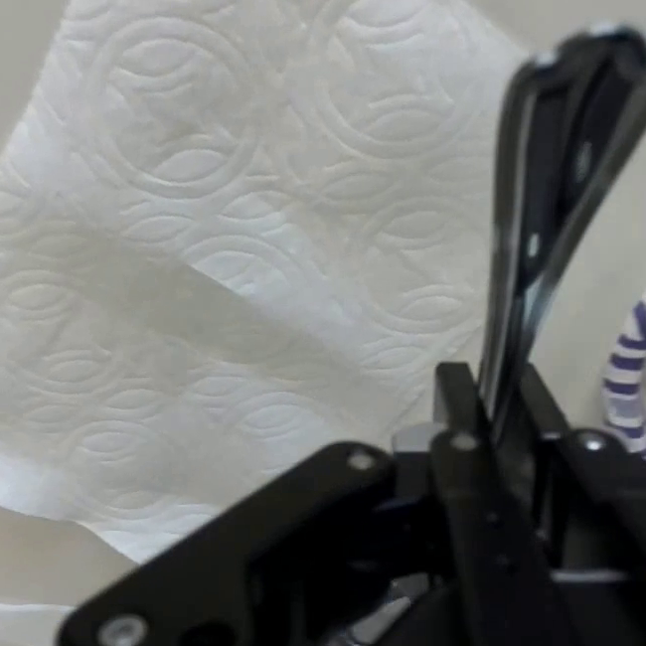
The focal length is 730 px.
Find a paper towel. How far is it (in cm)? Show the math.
Location: (211, 303)
Endpoints: (3, 156), (464, 347)
Size in pixels = sqrt((464 - 3)^2 + (347 - 156)^2) = 499 px
Physical size ≈ 18.2 cm
Distance from the camera = focal length * physical size / size in pixels = 730 * 18.2 / 499 = 26.6 cm
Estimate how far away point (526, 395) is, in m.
0.149
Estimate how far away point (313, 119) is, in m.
0.243
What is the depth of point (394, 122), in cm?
24.3
